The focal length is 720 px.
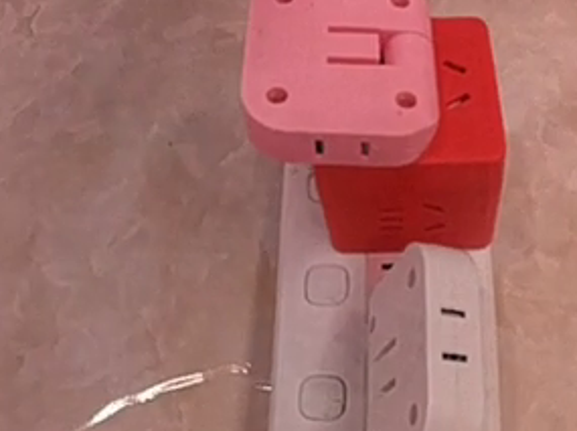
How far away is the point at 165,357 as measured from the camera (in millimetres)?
284

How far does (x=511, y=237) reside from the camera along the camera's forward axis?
0.934 ft

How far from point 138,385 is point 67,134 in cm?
14.3

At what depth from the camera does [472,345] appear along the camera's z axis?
0.597ft

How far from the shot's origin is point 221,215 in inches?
12.34

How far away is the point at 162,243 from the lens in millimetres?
311

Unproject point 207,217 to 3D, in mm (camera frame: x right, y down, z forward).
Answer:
(-36, 1, 314)

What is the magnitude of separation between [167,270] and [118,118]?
0.307 ft

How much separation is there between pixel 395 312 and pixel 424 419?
4.2 cm

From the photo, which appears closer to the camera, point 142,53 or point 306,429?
point 306,429

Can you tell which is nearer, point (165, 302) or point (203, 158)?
point (165, 302)

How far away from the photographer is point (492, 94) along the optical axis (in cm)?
21.3

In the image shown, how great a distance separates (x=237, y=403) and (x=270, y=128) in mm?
123

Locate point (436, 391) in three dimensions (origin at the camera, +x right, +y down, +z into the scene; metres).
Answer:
(0.037, 0.044, 0.172)

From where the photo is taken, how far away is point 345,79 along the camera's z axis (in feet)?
0.654

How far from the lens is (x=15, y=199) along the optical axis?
33.9 cm

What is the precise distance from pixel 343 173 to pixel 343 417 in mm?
81

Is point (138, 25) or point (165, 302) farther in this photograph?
point (138, 25)

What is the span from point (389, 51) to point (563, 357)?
0.135 m

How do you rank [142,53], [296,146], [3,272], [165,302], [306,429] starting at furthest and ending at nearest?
[142,53], [3,272], [165,302], [306,429], [296,146]

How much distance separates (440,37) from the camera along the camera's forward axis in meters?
0.226

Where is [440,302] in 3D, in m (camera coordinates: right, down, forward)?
(0.040, 0.023, 0.186)

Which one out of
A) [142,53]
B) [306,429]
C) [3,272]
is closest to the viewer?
[306,429]
